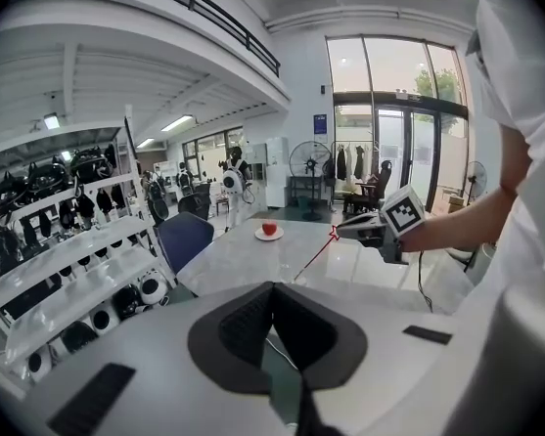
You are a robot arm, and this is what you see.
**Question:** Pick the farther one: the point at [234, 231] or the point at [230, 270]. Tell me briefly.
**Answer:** Farther: the point at [234, 231]

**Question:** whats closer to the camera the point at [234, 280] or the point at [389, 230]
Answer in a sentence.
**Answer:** The point at [389, 230] sits closer.

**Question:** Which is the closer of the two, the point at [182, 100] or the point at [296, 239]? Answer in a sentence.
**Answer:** The nearer one is the point at [296, 239].

